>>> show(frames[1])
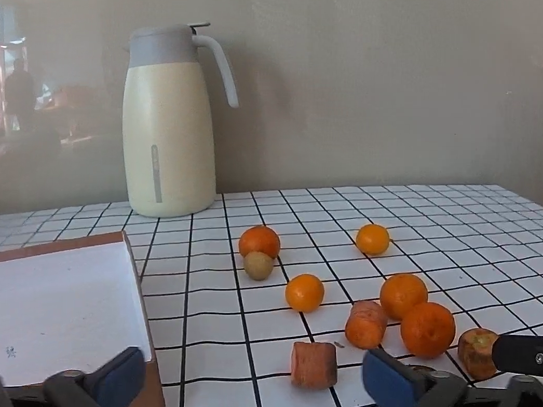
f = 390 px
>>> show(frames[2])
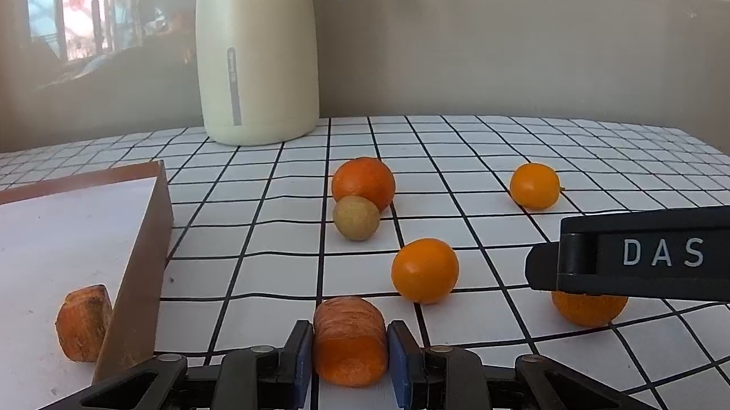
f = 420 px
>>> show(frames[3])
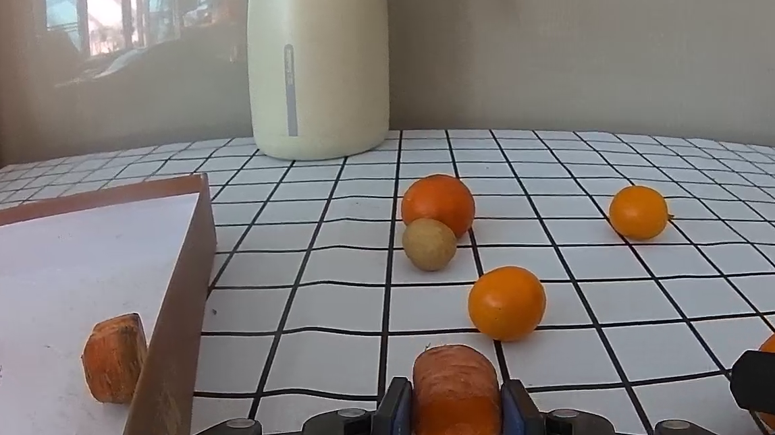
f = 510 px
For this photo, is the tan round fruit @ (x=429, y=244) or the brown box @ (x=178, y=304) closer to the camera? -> The brown box
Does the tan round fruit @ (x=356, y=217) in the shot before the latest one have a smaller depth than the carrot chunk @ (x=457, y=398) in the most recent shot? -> No
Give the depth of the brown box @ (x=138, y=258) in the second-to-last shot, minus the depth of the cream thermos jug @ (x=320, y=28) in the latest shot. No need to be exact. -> -0.21 m
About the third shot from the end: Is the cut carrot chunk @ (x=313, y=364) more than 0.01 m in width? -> Yes
